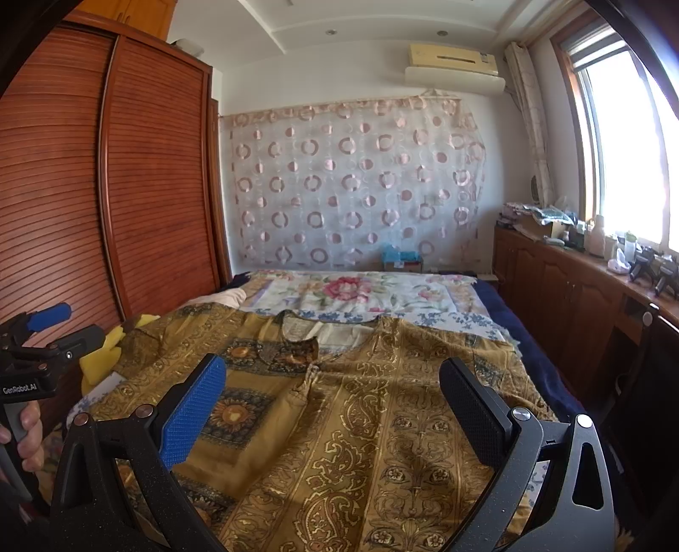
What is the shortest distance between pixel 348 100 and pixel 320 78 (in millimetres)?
363

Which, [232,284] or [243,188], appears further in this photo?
[243,188]

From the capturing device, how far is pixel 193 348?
39.6 centimetres

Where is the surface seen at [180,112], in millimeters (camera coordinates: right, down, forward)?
(-767, -853, 951)

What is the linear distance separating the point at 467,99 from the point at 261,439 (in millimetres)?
2548

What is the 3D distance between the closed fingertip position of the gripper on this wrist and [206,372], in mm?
64

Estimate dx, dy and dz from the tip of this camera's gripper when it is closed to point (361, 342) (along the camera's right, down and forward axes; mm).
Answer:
(47, 65, 293)

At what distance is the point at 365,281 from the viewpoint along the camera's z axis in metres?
1.440

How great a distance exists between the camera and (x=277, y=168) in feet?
6.871

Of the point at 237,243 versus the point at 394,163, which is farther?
the point at 237,243

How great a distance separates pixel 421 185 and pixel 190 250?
1.759 m

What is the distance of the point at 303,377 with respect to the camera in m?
0.333

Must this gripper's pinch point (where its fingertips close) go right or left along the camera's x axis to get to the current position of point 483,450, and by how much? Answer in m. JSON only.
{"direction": "right", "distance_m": 0.047}

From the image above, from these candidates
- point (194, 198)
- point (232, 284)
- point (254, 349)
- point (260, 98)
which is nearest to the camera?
point (254, 349)

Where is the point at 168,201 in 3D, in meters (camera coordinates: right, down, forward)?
(-0.762, -0.373, 1.002)

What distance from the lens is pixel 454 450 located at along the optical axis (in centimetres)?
20.3

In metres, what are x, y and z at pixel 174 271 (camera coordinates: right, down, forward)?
(-0.745, -0.045, 1.073)

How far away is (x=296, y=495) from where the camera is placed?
0.169m

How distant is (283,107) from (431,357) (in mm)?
2349

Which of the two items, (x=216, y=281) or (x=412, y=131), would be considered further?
(x=412, y=131)

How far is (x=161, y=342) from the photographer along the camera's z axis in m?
0.395

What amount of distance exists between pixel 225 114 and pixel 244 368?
8.418 ft

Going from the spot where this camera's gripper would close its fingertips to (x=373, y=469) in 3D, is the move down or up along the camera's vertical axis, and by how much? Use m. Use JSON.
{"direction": "down", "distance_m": 0.140}

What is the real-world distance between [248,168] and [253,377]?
7.286ft

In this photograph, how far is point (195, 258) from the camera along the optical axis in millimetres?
1238

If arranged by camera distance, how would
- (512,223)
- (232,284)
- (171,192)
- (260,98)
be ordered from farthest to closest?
(260,98) → (512,223) → (232,284) → (171,192)

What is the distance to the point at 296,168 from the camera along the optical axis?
81.62 inches
